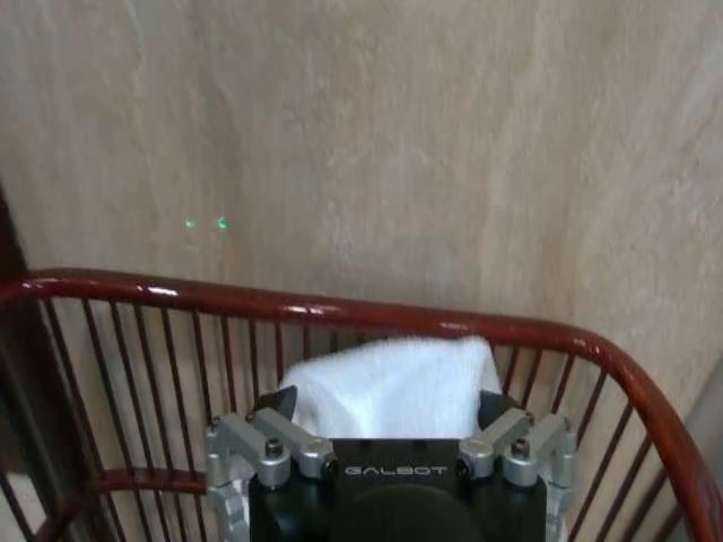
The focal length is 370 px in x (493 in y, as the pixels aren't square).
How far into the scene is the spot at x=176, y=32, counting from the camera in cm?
Maybe 18.8 cm.
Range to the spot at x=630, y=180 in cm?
19.8 cm from the camera.
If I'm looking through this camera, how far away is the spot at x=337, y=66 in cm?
I'd say 18.9 cm.
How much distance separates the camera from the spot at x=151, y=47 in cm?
It's 19.2 cm away.
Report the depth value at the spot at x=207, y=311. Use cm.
It's about 23.0 cm away.
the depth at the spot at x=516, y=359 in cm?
About 23.4 cm.
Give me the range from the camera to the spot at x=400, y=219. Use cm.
Somewhere near 21.7 cm.
